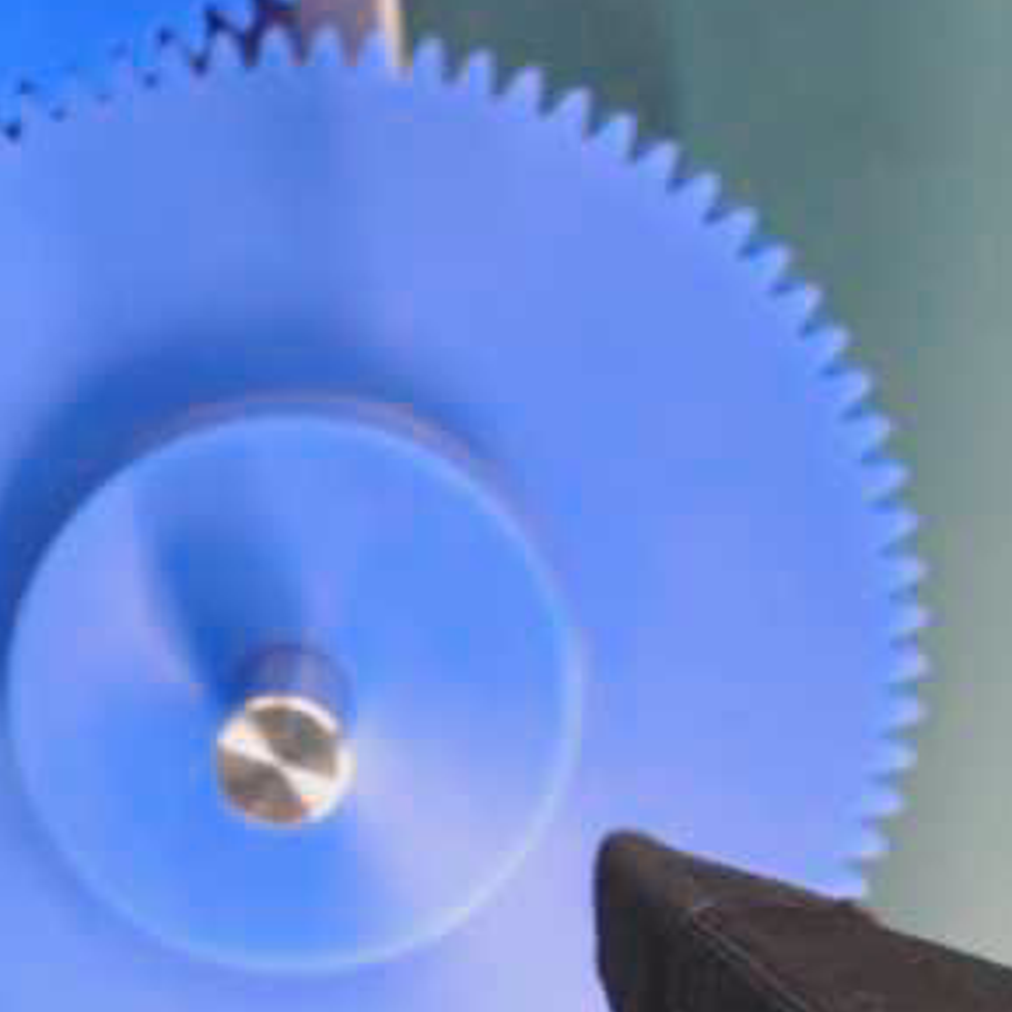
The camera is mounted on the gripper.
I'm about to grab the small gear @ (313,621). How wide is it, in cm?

Approximately 5.7 cm.

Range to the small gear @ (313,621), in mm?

It's roughly 214 mm from the lens.

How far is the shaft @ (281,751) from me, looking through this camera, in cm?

Close to 19.9 cm.

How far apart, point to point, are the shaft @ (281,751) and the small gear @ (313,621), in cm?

Just about 2.0 cm.

